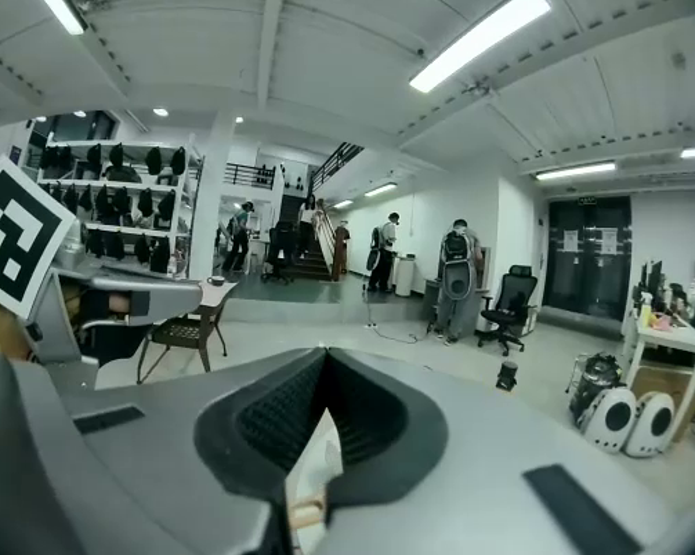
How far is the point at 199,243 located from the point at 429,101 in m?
3.042

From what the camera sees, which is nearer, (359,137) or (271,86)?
(271,86)

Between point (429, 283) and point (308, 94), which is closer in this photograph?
point (308, 94)

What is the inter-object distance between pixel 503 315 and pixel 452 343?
2.563ft

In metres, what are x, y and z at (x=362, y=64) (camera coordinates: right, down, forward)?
(0.185, -1.967, 1.366)

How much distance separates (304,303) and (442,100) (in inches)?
116.24

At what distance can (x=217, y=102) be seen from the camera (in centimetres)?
167.5

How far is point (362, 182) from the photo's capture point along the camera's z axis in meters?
4.553

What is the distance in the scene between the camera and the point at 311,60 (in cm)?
132.3

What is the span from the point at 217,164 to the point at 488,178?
364.8 centimetres

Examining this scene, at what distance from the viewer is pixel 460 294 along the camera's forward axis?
2.454 meters

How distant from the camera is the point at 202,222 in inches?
76.13

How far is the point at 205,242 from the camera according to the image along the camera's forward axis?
6.542 ft

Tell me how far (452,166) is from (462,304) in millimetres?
2339

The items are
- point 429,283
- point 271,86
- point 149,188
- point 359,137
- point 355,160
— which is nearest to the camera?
point 149,188

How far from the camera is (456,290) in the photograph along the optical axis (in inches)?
98.35

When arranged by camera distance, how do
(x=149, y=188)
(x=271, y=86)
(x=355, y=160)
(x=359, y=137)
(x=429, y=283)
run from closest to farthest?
(x=149, y=188), (x=271, y=86), (x=359, y=137), (x=429, y=283), (x=355, y=160)

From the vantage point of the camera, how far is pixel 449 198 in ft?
10.545

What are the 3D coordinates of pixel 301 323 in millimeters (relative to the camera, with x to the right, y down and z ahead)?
(-588, 613, 2693)

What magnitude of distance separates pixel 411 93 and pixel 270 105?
1.673 m

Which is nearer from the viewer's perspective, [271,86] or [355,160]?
[271,86]

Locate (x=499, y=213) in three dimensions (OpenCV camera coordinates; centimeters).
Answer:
(216.3, -84.3, 253.6)

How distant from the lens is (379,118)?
7.384 feet
